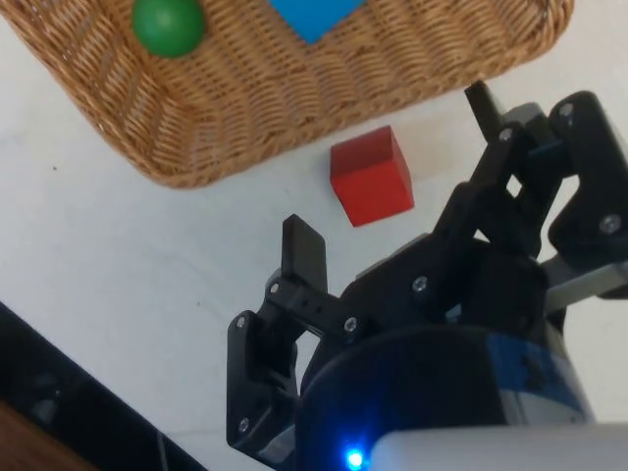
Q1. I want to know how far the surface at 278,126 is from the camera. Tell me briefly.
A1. Estimated at 15.7 in.

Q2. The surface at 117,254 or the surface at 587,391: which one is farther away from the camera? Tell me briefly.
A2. That would be the surface at 587,391.

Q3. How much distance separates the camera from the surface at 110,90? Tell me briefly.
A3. I'd estimate 15.4 in.

